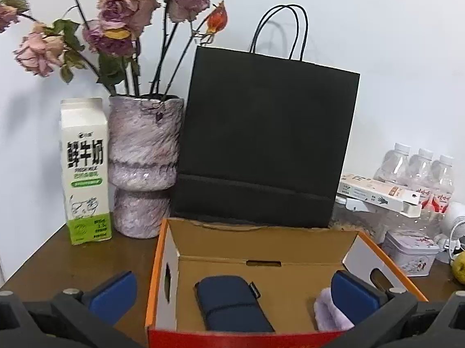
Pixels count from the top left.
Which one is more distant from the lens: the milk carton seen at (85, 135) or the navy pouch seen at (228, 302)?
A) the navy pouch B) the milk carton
B
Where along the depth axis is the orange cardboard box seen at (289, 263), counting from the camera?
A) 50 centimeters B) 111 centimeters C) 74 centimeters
A
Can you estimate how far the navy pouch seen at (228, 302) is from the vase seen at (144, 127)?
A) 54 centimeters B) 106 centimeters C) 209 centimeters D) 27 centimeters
D
